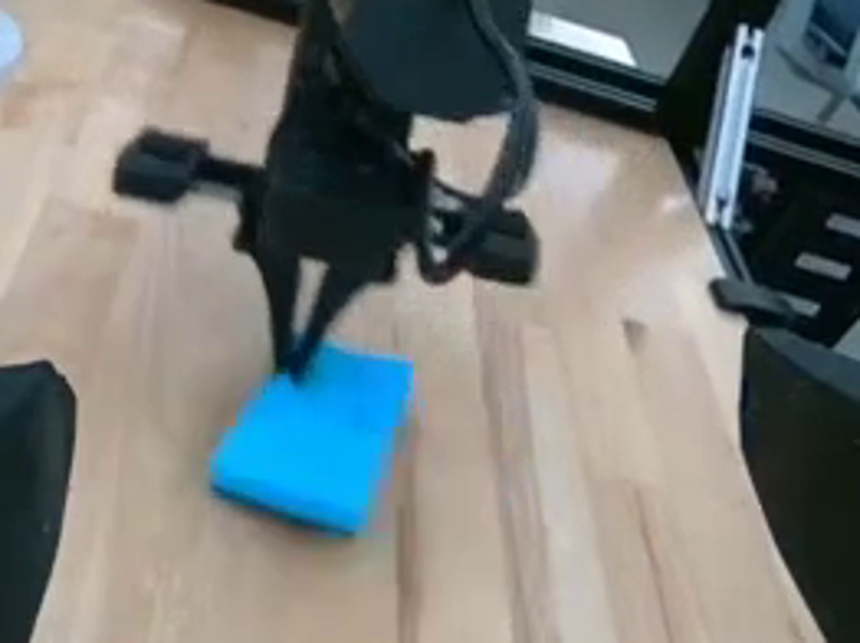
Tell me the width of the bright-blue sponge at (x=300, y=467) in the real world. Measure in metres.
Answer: 0.062 m.
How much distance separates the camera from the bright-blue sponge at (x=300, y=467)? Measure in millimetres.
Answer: 428 mm.
